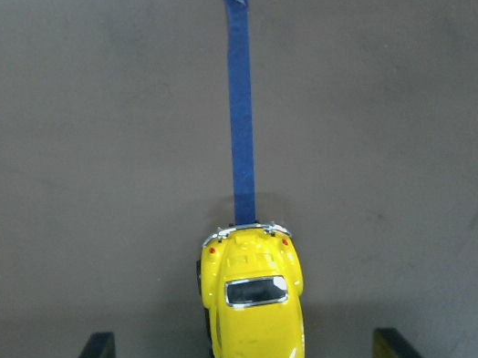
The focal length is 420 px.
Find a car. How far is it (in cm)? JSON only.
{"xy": [249, 268], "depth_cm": 18.2}
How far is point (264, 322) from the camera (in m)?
0.178
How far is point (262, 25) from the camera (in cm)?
18.6
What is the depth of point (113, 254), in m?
0.205
